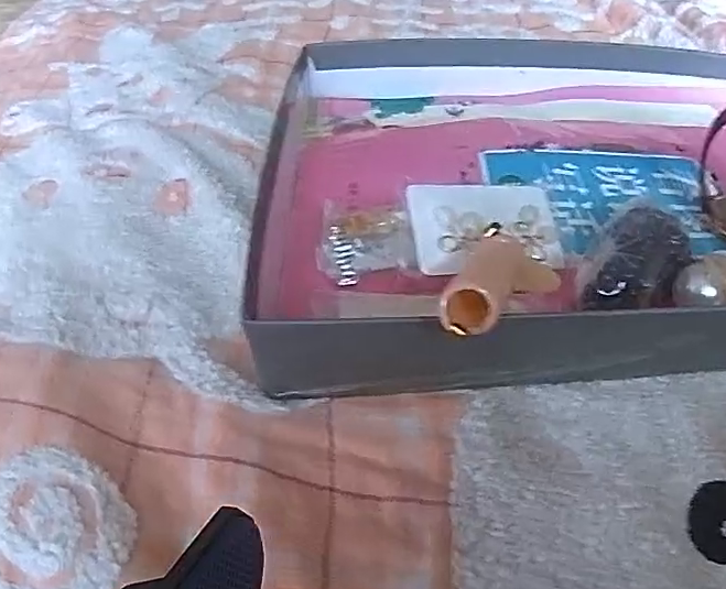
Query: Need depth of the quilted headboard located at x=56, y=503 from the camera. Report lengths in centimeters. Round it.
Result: no quilted headboard visible
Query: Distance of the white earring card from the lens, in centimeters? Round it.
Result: approximately 26 cm
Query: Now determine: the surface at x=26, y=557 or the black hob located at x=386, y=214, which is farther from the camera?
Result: not visible
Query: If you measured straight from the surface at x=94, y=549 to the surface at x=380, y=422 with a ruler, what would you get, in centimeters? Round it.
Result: approximately 11 cm
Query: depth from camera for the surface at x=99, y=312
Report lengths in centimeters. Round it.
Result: approximately 28 cm
